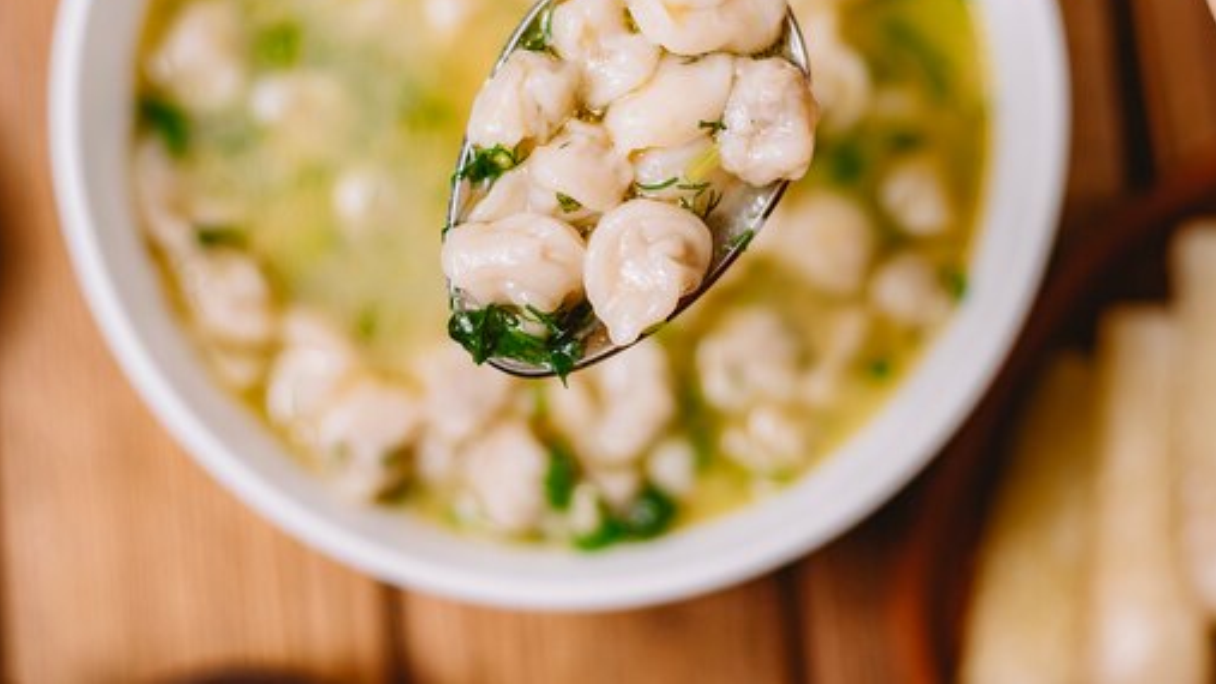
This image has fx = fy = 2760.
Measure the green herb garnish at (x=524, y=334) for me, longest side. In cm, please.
1.8 cm
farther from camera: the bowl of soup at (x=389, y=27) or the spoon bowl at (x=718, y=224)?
The bowl of soup
